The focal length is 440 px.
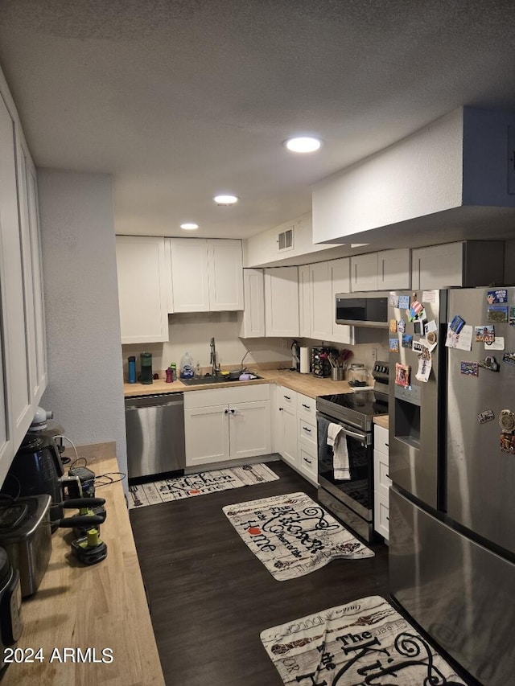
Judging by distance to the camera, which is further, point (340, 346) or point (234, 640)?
point (340, 346)

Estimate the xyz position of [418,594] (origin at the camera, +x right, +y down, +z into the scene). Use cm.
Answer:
(79, 123, 218)

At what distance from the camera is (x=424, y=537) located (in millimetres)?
2125

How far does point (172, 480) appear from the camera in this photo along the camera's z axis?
419cm

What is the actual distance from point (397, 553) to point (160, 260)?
330 centimetres

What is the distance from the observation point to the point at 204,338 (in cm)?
492

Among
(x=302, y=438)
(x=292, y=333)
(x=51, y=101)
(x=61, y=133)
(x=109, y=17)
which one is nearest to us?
(x=109, y=17)

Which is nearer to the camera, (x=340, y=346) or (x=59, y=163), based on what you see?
(x=59, y=163)

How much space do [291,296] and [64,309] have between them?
2.72 meters

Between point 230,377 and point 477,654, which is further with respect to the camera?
point 230,377

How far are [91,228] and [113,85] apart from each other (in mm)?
1075

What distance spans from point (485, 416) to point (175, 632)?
183 cm

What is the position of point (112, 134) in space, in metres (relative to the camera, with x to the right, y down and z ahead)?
(-0.58, -0.84, 1.78)

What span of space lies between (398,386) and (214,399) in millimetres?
2318

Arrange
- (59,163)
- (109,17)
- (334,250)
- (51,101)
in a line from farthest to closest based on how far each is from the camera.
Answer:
(334,250) → (59,163) → (51,101) → (109,17)

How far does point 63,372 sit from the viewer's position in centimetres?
233

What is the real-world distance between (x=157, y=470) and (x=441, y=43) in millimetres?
3840

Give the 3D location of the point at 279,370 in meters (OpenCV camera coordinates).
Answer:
(0.25, 0.31, 5.03)

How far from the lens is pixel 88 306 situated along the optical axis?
2359 millimetres

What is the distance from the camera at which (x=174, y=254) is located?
4453mm

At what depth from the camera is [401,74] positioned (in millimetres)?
1327

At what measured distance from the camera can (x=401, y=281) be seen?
2900 millimetres

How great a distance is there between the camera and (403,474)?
2.25 m
